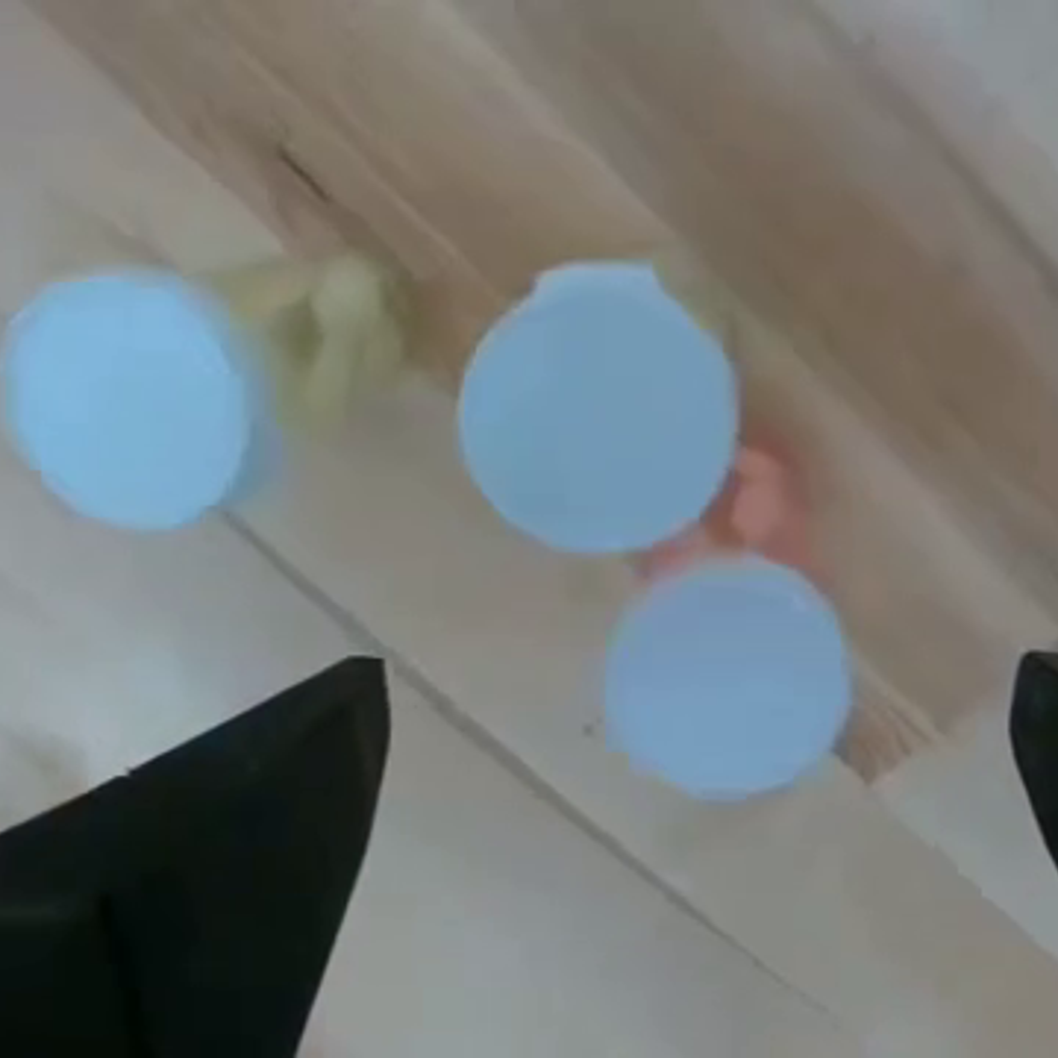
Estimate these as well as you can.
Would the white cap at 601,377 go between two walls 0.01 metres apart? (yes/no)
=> no
